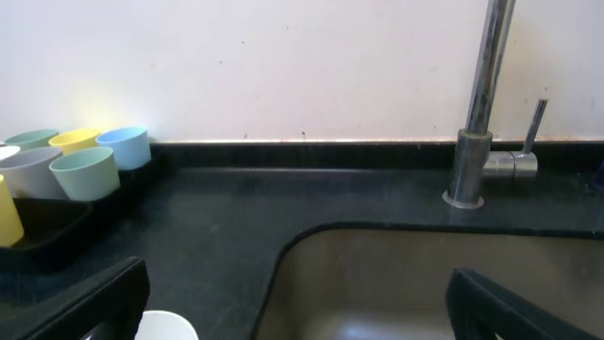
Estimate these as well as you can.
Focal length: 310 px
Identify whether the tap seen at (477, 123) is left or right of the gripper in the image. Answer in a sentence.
Relative to the gripper, the tap seen at (477, 123) is on the right.
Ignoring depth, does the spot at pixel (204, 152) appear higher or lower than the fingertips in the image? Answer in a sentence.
The spot at pixel (204, 152) is higher in the image.
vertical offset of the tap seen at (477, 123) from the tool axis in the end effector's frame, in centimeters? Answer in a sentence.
The TCP, moving up or down in the gripper frame to center on the tap seen at (477, 123), needs to go 4.1 cm down.
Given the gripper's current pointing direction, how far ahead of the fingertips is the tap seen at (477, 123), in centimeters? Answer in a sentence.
The fingertips would draw level with the tap seen at (477, 123) after a forward move of 26.3 cm.
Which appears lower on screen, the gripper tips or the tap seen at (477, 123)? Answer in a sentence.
The gripper tips are lower in the image.
